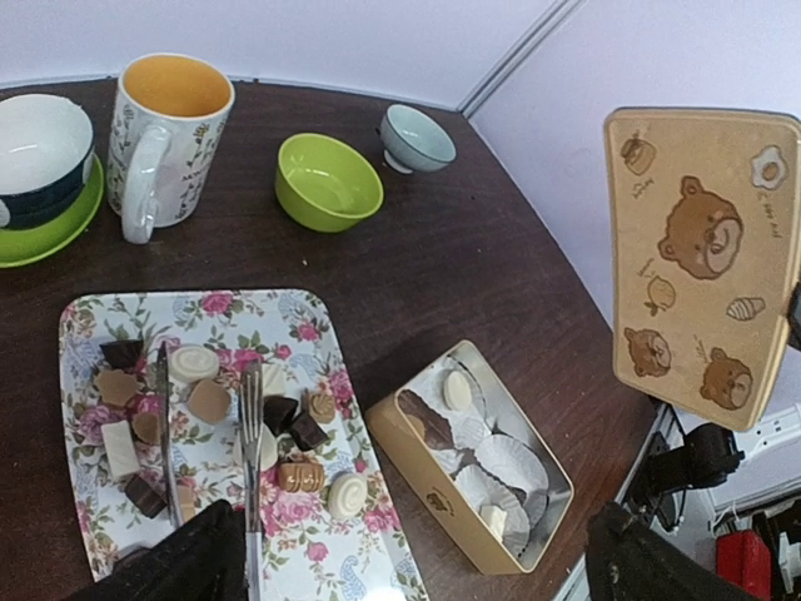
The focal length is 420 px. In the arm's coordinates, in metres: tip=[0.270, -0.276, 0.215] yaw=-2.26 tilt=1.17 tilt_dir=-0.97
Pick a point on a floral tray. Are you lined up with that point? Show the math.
Floral tray: pixel (318, 556)
Going straight down, the gripper lands at: (252, 553)
Gap right in the image ≈ 0.054 m
Gap up in the image ≈ 0.007 m
Image right, in the arm's axes = (cos(yaw), sin(yaw)) = (cos(-2.26), sin(-2.26)) = (-0.636, -0.772)
Image up, in the arm's axes = (-sin(yaw), cos(yaw)) = (0.772, -0.636)
Move = gap right × image right + gap up × image up = 0.054 × (-0.636, -0.772) + 0.007 × (0.772, -0.636) = (-0.029, -0.046) m
Target = tip + move = (0.270, -0.276) + (-0.029, -0.046) = (0.241, -0.322) m
Distance to move = √((-0.029)² + (-0.046)²) = 0.054 m
Lined up (within 0.02 m)? 0.054 ≥ 0.02, so no
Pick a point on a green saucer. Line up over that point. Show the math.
Green saucer: pixel (54, 237)
Going straight down, the gripper lands at: (252, 553)
Gap right in the image ≈ -0.202 m
Gap up in the image ≈ 0.170 m
Image right, in the arm's axes = (cos(yaw), sin(yaw)) = (cos(-2.26), sin(-2.26)) = (-0.636, -0.772)
Image up, in the arm's axes = (-sin(yaw), cos(yaw)) = (0.772, -0.636)
Move = gap right × image right + gap up × image up = -0.202 × (-0.636, -0.772) + 0.170 × (0.772, -0.636) = (0.260, 0.048) m
Target = tip + move = (0.270, -0.276) + (0.260, 0.048) = (0.530, -0.228) m
Distance to move = √(0.260² + 0.048²) = 0.264 m
Already lined up (within 0.02 m)? 0.264 ≥ 0.02, so no
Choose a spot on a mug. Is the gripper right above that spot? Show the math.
Mug: pixel (173, 103)
Going straight down, the gripper lands at: (252, 553)
Gap right in the image ≈ -0.160 m
Gap up in the image ≈ 0.281 m
Image right, in the arm's axes = (cos(yaw), sin(yaw)) = (cos(-2.26), sin(-2.26)) = (-0.636, -0.772)
Image up, in the arm's axes = (-sin(yaw), cos(yaw)) = (0.772, -0.636)
Move = gap right × image right + gap up × image up = -0.160 × (-0.636, -0.772) + 0.281 × (0.772, -0.636) = (0.319, -0.055) m
Target = tip + move = (0.270, -0.276) + (0.319, -0.055) = (0.589, -0.331) m
Distance to move = √(0.319² + (-0.055)²) = 0.324 m
Lined up (within 0.02 m)? 0.324 ≥ 0.02, so no
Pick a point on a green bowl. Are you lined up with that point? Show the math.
Green bowl: pixel (329, 188)
Going straight down, the gripper lands at: (252, 553)
Gap right in the image ≈ 0.007 m
Gap up in the image ≈ 0.355 m
Image right, in the arm's axes = (cos(yaw), sin(yaw)) = (cos(-2.26), sin(-2.26)) = (-0.636, -0.772)
Image up, in the arm's axes = (-sin(yaw), cos(yaw)) = (0.772, -0.636)
Move = gap right × image right + gap up × image up = 0.007 × (-0.636, -0.772) + 0.355 × (0.772, -0.636) = (0.270, -0.231) m
Target = tip + move = (0.270, -0.276) + (0.270, -0.231) = (0.540, -0.507) m
Distance to move = √(0.270² + (-0.231)²) = 0.355 m
Lined up (within 0.02 m)? 0.355 ≥ 0.02, so no
